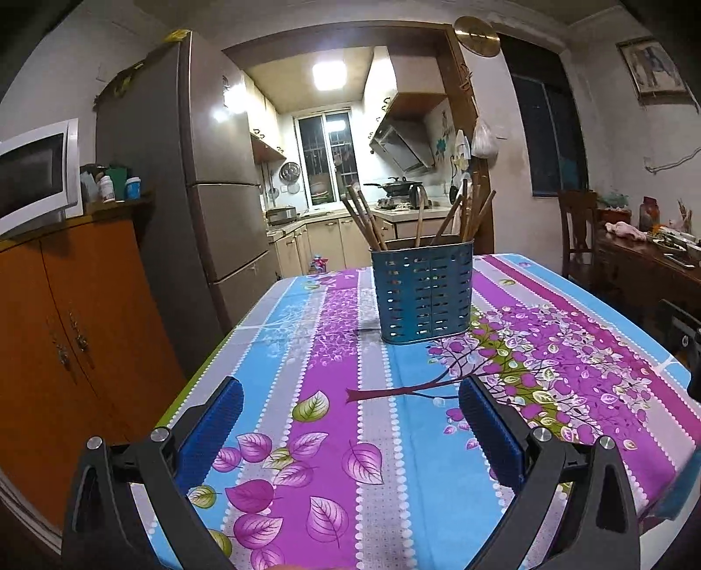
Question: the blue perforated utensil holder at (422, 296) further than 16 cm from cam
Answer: Yes.

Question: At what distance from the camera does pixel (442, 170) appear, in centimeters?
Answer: 200.8 cm.

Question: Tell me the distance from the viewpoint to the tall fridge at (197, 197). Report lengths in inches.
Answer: 29.8 in.

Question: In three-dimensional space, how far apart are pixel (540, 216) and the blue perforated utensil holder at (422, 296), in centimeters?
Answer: 171.3 cm.

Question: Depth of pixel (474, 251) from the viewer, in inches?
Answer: 66.3 in.

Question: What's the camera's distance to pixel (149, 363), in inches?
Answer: 28.6 in.

